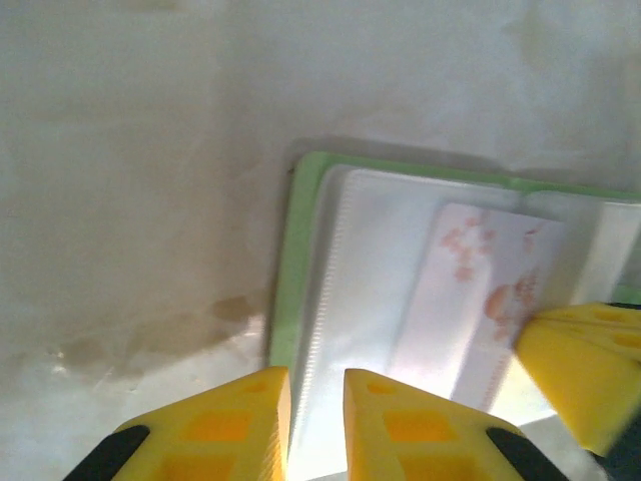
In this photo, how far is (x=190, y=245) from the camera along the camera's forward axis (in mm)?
92

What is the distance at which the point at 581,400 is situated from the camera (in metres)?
0.116

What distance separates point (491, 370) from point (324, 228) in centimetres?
8.8

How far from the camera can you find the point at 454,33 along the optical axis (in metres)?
0.103

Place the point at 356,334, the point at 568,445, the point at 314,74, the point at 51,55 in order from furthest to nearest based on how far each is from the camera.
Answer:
the point at 568,445 > the point at 356,334 > the point at 314,74 > the point at 51,55

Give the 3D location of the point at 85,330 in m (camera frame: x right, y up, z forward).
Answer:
(-0.052, -0.020, 0.088)

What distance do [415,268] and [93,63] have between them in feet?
0.296

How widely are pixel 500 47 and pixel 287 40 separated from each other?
0.064m

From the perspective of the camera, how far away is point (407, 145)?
10.8cm

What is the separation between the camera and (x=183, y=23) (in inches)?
3.04

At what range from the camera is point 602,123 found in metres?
0.139

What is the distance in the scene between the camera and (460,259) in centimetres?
11.8

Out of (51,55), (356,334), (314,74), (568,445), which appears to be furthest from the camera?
(568,445)

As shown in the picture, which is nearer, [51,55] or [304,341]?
[51,55]

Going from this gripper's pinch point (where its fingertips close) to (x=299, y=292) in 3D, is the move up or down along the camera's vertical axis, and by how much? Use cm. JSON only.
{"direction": "up", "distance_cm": 2.2}

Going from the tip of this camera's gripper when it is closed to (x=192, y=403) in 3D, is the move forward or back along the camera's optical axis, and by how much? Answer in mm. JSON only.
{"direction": "back", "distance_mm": 22}

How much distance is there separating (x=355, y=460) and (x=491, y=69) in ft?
0.350

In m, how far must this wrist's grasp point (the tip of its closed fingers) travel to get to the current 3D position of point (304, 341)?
0.016

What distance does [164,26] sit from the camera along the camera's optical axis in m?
0.076

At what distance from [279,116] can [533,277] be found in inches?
3.98

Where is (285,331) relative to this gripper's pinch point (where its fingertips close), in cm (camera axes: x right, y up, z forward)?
(-0.8, 1.1, 1.3)

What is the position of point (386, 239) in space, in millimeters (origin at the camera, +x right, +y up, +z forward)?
(19, 1, 107)

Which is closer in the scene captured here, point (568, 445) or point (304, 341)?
point (304, 341)

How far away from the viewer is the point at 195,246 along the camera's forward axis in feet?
0.304

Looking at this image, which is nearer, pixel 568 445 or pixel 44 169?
pixel 44 169

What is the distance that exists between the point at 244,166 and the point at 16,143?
4.4 centimetres

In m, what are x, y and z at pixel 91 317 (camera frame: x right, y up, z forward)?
(-0.050, -0.017, 0.088)
